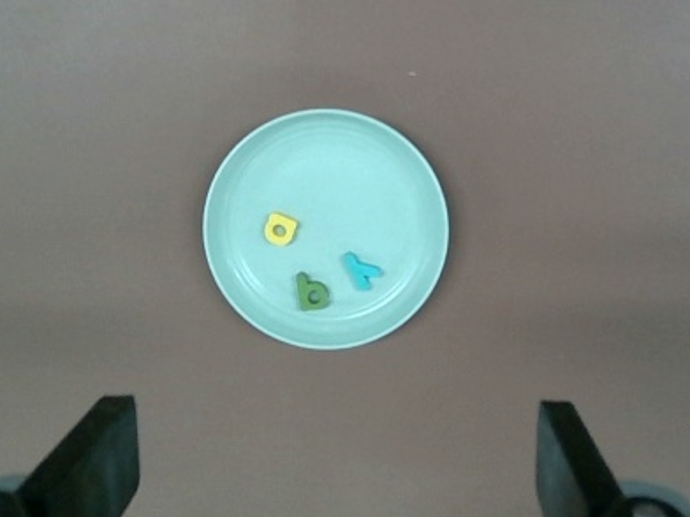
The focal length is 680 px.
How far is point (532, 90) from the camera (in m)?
0.559
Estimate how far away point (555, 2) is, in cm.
54.9
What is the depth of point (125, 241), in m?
0.582
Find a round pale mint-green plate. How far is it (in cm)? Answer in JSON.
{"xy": [358, 187], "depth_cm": 56.7}
